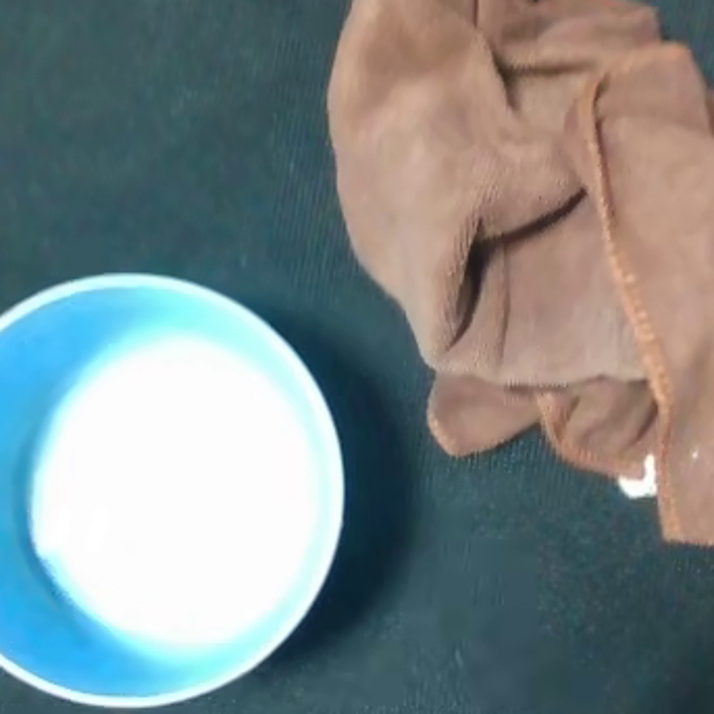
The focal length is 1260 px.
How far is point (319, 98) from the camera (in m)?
0.395
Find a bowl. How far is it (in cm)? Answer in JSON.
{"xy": [130, 477], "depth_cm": 38.5}
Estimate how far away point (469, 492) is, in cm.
39.0
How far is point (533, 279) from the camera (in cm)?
34.6
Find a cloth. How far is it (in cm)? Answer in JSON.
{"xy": [550, 182], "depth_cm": 33.3}
